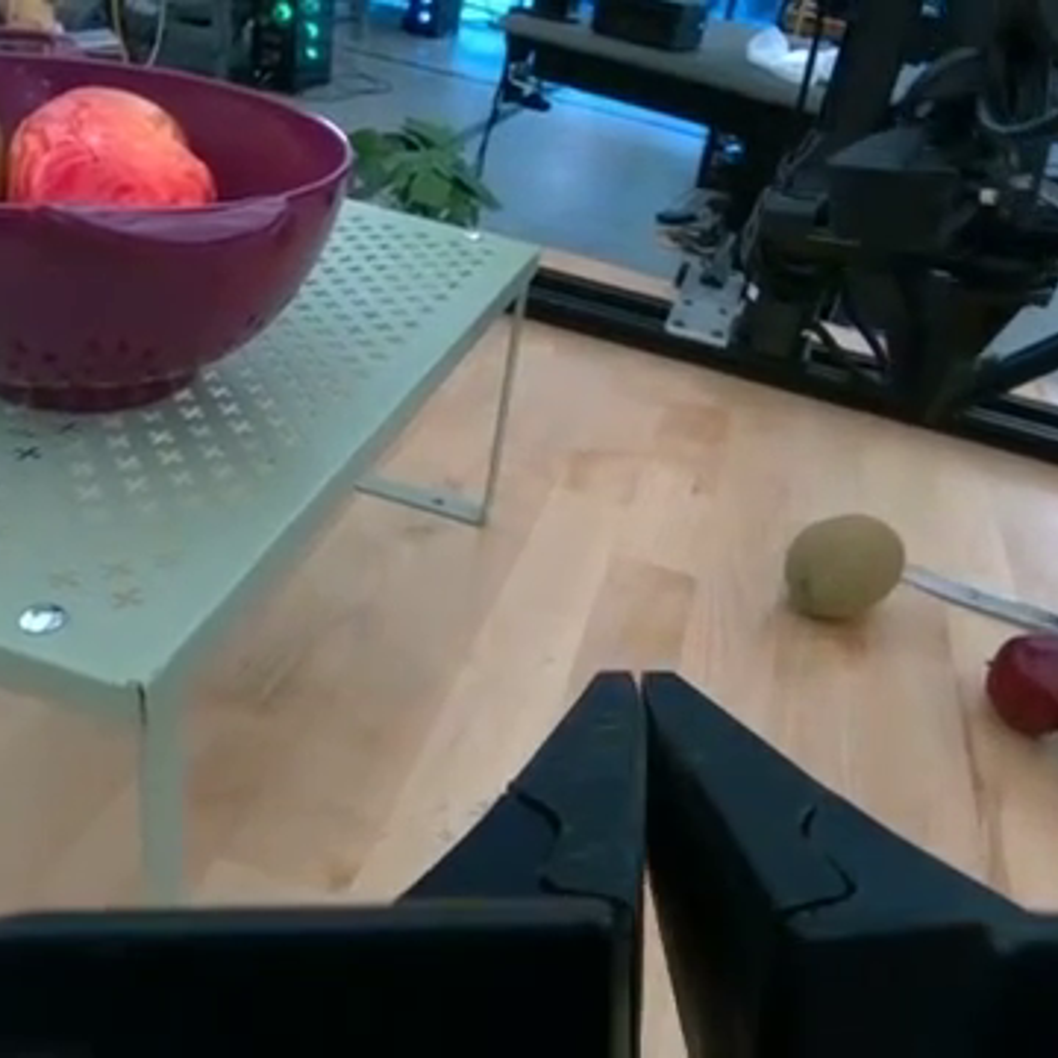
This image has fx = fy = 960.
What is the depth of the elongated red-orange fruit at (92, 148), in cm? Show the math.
Physical size ≈ 4.4 cm
Edge pixels: (7, 148), (189, 148)
Apparent size = 189 − 7 = 182 px
Depth = focal length × physical size ÷ apparent size = 960 × 4.4 ÷ 182 = 23.2 cm
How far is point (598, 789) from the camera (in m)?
0.075
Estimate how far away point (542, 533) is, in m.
0.530
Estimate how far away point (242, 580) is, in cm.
22.3
